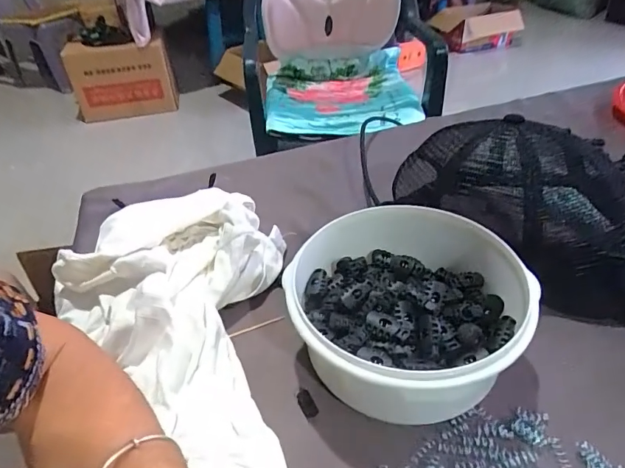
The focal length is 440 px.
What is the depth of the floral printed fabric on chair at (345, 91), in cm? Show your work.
Edges: (264, 114), (416, 94)
Real size ≈ 40.2 cm
Size in pixels = sqrt((416 - 264)^2 + (114 - 94)^2) = 153 px
Distance from the camera = focal length * real size / size in pixels = 440 * 40.2 / 153 = 115.6 cm
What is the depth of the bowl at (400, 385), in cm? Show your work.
Edges: (286, 310), (539, 310)
Real size ≈ 18.7 cm
Size in pixels = 539 - 286 = 253 px
Distance from the camera = focal length * real size / size in pixels = 440 * 18.7 / 253 = 32.5 cm
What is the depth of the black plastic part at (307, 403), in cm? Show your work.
Edges: (299, 389), (314, 417)
Real size ≈ 2.3 cm
Size in pixels = sqrt((314 - 299)^2 + (417 - 389)^2) = 32 px
Distance from the camera = focal length * real size / size in pixels = 440 * 2.3 / 32 = 31.6 cm
